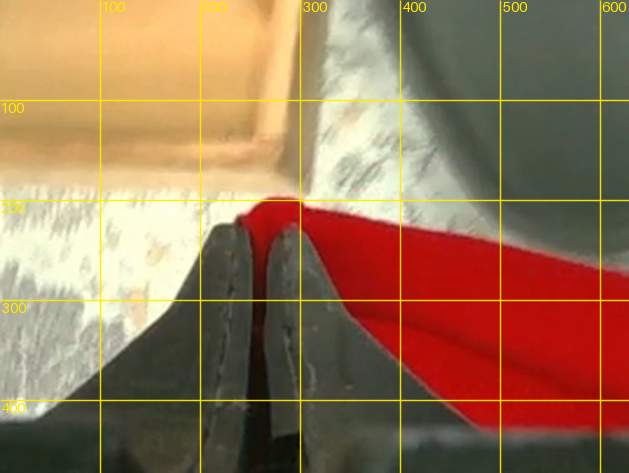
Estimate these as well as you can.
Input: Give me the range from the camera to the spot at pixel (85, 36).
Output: 583 mm
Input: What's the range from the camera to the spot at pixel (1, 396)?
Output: 553 mm
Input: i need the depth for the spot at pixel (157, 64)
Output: 568 mm
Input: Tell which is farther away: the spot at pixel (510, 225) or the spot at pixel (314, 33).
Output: the spot at pixel (314, 33)
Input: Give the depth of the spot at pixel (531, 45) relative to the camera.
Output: 517 mm
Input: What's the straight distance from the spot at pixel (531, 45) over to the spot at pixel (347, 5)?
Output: 103 mm
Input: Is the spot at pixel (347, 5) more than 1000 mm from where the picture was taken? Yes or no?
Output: no
